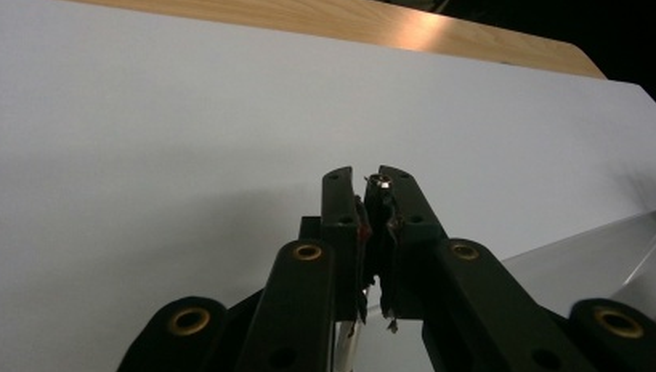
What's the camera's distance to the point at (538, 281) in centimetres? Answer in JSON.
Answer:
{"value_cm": 18.1}
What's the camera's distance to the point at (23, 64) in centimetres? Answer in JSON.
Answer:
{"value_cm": 12.7}
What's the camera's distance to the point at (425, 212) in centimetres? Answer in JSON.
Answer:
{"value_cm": 8.2}
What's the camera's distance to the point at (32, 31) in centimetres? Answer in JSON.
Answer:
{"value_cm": 13.5}
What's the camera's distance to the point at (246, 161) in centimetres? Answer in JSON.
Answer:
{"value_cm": 14.4}
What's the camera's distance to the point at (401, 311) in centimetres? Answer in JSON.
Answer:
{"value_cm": 8.2}
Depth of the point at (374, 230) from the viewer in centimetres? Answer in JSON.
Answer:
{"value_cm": 9.2}
